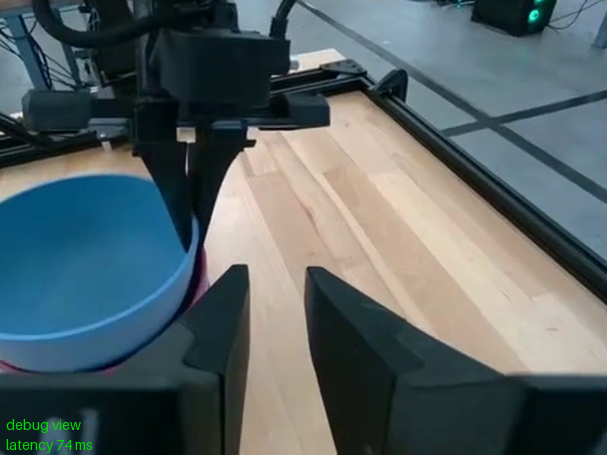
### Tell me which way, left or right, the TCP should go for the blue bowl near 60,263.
Left, judging by the image.

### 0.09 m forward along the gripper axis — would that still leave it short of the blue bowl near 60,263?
yes

